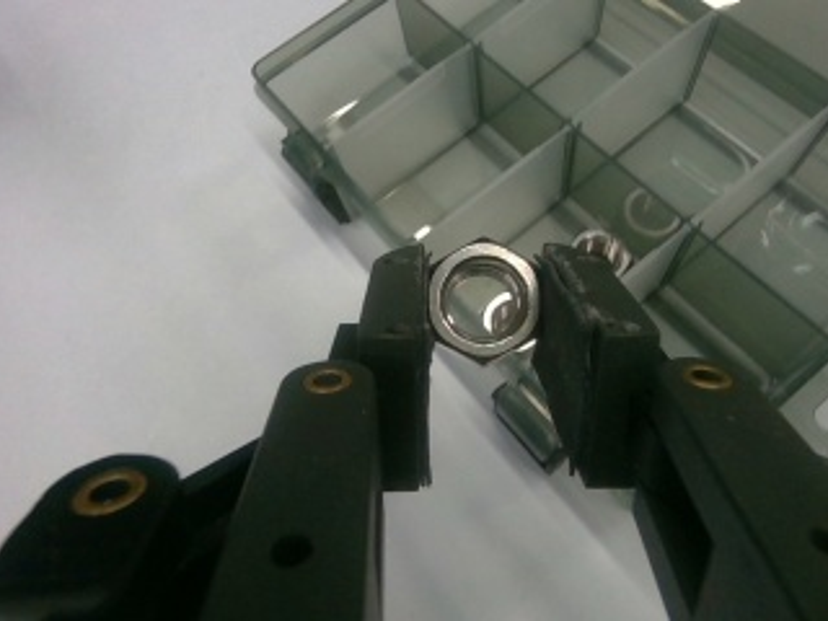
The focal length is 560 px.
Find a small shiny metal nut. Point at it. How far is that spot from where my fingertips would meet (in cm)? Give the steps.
Where the fingertips would meet: pixel (488, 343), depth ≈ 11.2 cm
Small shiny metal nut: pixel (485, 291), depth ≈ 9.7 cm
Forward = object depth - fingertip depth = 9.7 - 11.2 = -1.5 cm
Right of the fingertips ≈ -0.2 cm
Down from the fingertips ≈ -1.0 cm
Distance = √(forward² + right² + down²) = √((-1.5)² + (-0.2)² + (-1.0)²) = 1.8 cm
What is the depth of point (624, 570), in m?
0.165
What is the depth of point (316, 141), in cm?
18.4
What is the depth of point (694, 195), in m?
0.204
